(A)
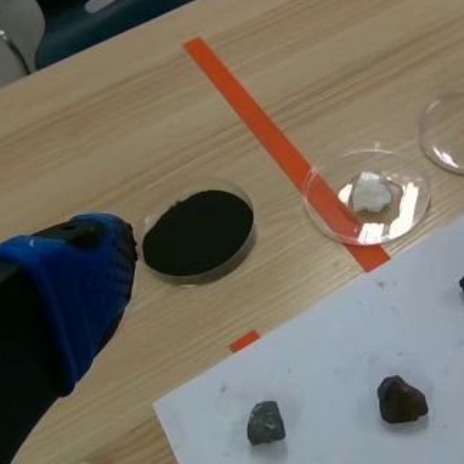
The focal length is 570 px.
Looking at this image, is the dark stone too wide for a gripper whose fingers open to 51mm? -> no
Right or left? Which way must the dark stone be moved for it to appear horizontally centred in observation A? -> left
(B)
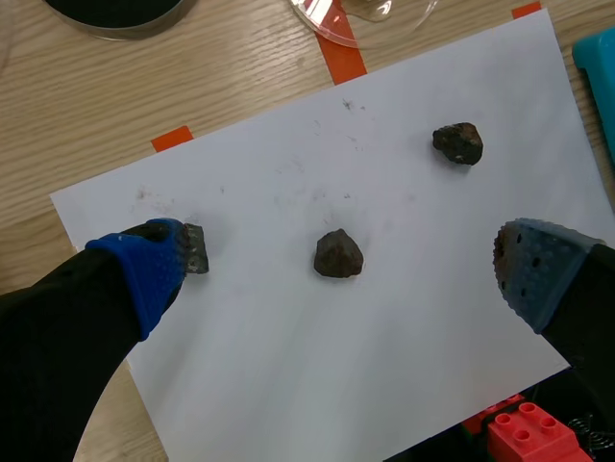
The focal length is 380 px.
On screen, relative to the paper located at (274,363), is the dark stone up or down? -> up
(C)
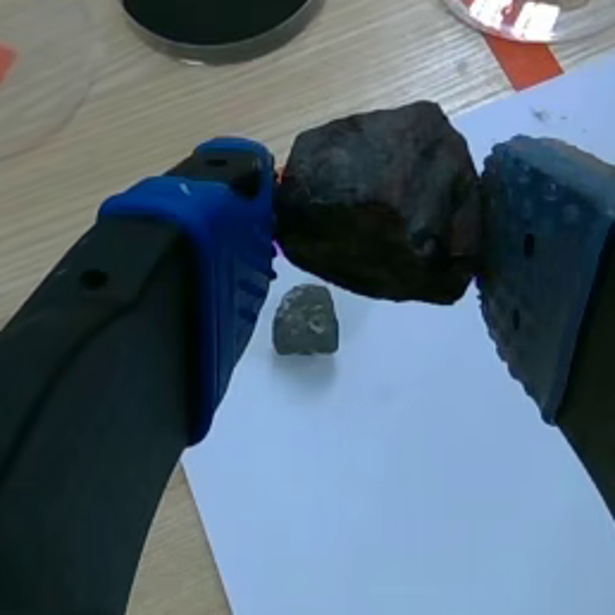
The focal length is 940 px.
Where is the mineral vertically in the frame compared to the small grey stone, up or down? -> up
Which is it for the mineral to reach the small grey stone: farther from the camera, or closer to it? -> farther
